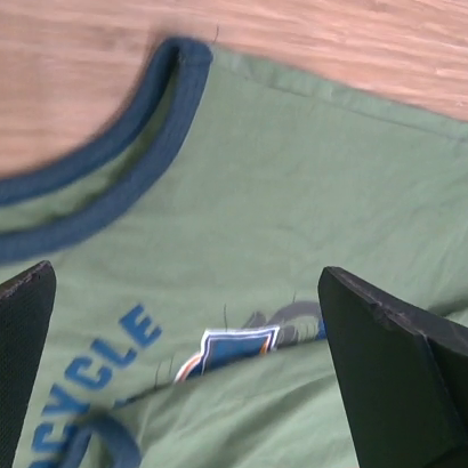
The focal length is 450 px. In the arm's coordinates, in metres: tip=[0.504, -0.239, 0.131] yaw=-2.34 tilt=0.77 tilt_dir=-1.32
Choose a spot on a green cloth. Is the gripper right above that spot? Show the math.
Green cloth: at (299, 175)
Where the gripper would land: (101, 209)
Gap right in the image ≈ 0.135 m
Gap up in the image ≈ 0.011 m
Image right, in the arm's axes = (cos(yaw), sin(yaw)) = (cos(-2.34), sin(-2.34)) = (-0.696, -0.718)
Image up, in the arm's axes = (-sin(yaw), cos(yaw)) = (0.718, -0.696)
Move = gap right * image right + gap up * image up = 0.135 * (-0.696, -0.718) + 0.011 * (0.718, -0.696) = (-0.086, -0.105) m
Goal = tip + move = (0.504, -0.239) + (-0.086, -0.105) = (0.418, -0.344) m
Distance to move = sqrt((-0.086)^2 + (-0.105)^2) = 0.136 m
Lined up (within 0.02 m)? 0.136 >= 0.02, so no
